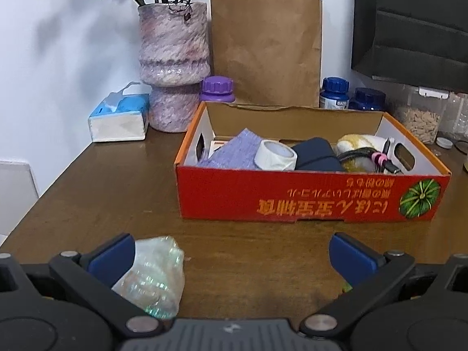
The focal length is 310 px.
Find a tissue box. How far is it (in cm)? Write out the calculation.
Position in the image: (127, 122)
Opposite edges: (118, 102), (119, 141)
Size in pixels = √((119 - 118)² + (141 - 102)²) = 39 px
Physical size ≈ 7.0 cm
Distance from the camera = focal length · physical size / size in pixels = 310 · 7.0 / 39 = 55.6 cm
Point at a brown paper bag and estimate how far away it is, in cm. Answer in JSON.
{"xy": [265, 34], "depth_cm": 51.1}
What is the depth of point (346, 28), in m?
0.559
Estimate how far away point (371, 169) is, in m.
0.361
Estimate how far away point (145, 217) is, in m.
0.343
